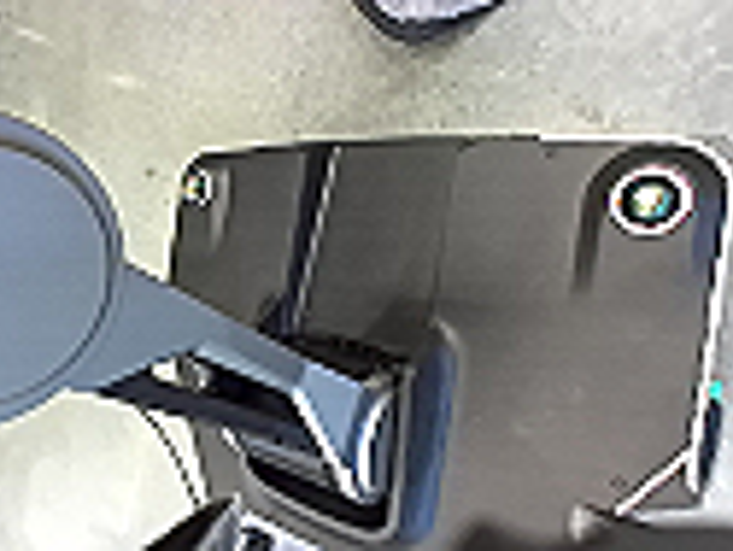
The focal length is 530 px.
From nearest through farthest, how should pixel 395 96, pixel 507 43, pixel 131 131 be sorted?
pixel 507 43, pixel 395 96, pixel 131 131

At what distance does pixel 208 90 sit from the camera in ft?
3.56

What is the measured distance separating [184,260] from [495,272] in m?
0.45

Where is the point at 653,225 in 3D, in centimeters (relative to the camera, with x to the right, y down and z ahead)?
(22.3, -3.9, 42.7)

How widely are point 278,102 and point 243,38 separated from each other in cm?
16.4

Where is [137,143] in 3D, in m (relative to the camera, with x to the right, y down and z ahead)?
(-0.544, -0.315, 1.229)

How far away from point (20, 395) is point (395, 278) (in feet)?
1.32

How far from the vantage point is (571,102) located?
0.72m

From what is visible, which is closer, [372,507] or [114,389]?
[114,389]

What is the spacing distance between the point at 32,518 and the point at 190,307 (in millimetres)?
1854

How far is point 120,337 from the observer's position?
10.83 inches

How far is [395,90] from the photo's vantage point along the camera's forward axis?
2.787 ft

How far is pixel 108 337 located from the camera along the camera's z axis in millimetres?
269

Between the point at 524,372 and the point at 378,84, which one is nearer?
the point at 524,372

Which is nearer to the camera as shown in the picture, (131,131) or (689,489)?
(689,489)

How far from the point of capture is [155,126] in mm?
1188

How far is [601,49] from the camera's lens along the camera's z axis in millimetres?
698

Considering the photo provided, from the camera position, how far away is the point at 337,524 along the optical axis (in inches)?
21.27

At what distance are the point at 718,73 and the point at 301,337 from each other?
0.57 m

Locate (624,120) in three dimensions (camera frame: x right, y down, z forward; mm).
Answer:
(324, -196, 689)

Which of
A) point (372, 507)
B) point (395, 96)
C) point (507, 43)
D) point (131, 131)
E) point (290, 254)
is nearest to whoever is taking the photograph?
point (372, 507)

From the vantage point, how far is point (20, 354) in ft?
0.76

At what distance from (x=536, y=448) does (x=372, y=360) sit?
0.569ft
